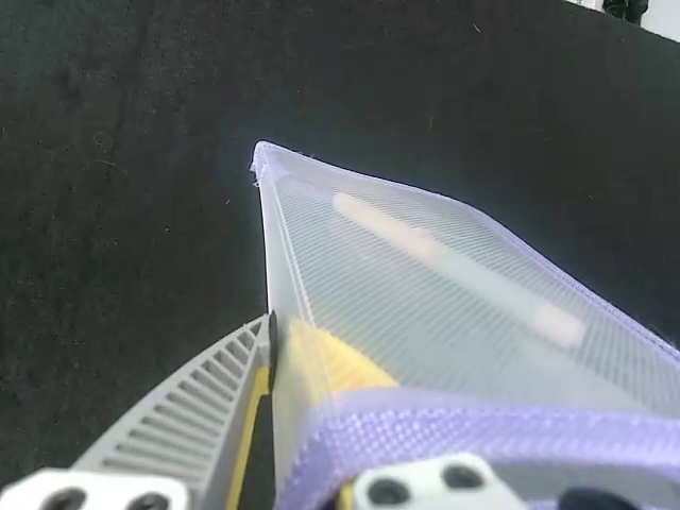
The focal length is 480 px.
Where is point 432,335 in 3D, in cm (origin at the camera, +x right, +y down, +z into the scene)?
(4.2, 3.5, 19.4)

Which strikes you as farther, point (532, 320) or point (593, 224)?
point (593, 224)

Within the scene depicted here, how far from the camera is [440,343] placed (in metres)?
0.191

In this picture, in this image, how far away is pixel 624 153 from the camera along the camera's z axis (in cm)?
32.9

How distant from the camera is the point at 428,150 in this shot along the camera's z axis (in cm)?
30.9

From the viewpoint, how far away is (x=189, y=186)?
11.23 inches

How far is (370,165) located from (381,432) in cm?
23.2

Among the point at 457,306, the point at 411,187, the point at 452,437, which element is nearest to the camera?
the point at 452,437

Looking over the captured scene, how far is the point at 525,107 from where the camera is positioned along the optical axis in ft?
1.053

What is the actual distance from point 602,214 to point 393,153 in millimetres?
147

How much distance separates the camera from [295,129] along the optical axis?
29.7 cm

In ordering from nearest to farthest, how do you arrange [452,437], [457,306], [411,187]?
[452,437] < [457,306] < [411,187]

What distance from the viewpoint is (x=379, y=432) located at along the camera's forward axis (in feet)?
0.287

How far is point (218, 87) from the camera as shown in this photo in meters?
0.292

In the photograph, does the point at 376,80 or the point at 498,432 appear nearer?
the point at 498,432

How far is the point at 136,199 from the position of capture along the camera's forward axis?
28.0 cm

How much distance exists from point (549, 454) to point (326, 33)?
0.274m

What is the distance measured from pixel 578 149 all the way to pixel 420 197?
0.119m

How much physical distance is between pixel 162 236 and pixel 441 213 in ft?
0.541

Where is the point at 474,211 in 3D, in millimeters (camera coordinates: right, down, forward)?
(93, -23, 308)

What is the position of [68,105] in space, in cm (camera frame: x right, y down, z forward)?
(-14.9, -8.2, 27.8)

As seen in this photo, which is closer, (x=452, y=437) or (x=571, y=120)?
(x=452, y=437)

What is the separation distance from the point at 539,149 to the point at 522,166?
0.67 inches
